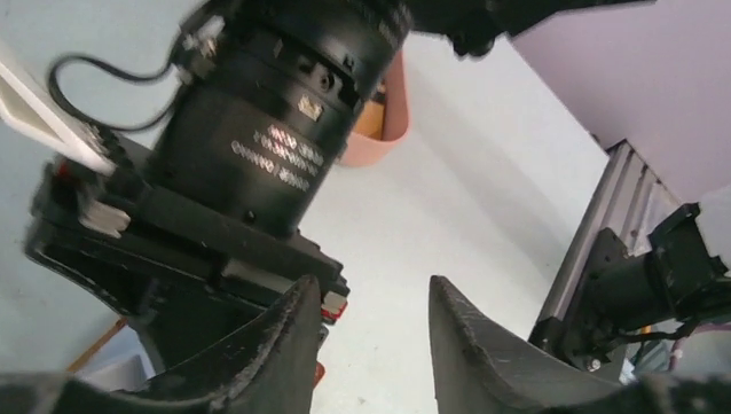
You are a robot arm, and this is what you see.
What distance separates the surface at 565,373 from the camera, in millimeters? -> ~74 millimeters
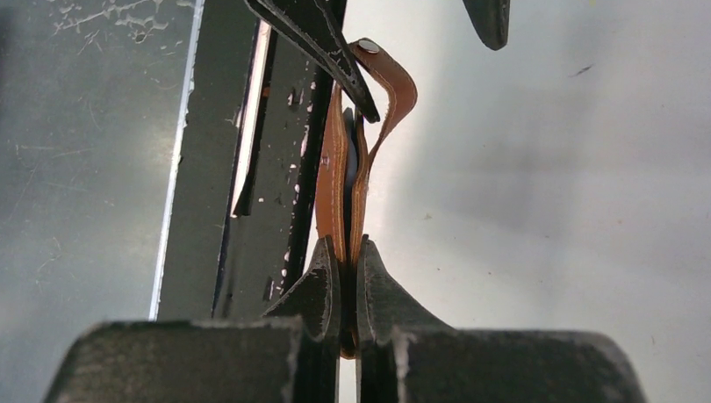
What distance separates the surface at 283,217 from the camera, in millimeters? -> ~298 millimeters
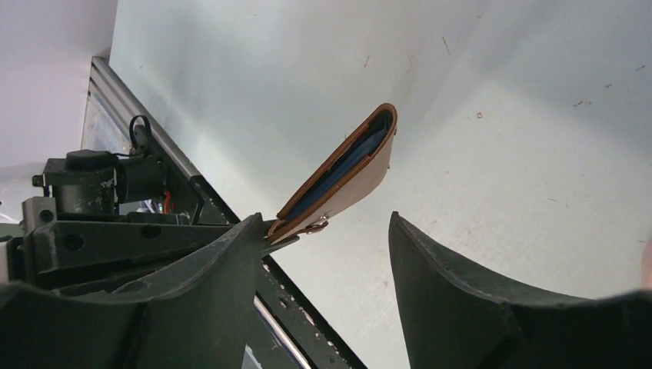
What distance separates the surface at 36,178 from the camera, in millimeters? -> ~356 millimeters
